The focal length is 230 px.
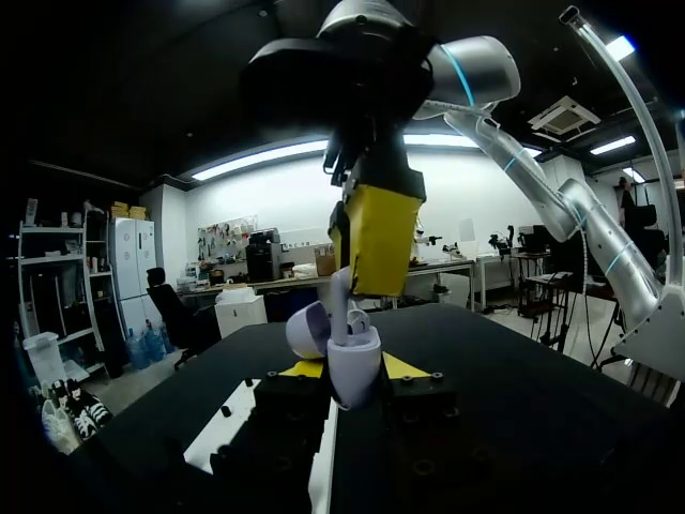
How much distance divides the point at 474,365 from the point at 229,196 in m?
3.83

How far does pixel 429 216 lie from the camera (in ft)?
10.15

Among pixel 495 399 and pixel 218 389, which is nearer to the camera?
pixel 495 399

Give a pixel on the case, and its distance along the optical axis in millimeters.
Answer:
(354, 364), 83 millimeters

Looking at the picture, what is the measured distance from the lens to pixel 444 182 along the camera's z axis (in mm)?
3099

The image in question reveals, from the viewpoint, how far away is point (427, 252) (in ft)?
9.03

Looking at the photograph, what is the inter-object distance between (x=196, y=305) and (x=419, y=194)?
400.3 centimetres

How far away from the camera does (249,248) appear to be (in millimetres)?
2563

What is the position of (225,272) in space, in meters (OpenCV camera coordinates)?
(-2.048, 0.041, 3.056)

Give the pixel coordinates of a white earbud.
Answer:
(359, 318)

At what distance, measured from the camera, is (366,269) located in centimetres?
7.9

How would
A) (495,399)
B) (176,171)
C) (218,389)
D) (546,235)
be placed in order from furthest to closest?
1. (176,171)
2. (546,235)
3. (218,389)
4. (495,399)

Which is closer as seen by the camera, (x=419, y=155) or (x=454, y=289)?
(x=454, y=289)

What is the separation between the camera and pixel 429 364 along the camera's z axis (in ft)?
1.06

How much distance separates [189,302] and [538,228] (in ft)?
19.74

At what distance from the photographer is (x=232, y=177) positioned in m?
3.09

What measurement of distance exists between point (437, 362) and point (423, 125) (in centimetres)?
339.0

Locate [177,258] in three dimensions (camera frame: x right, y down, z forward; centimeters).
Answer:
(-294.1, -18.3, 280.0)

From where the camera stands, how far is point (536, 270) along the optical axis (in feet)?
8.23
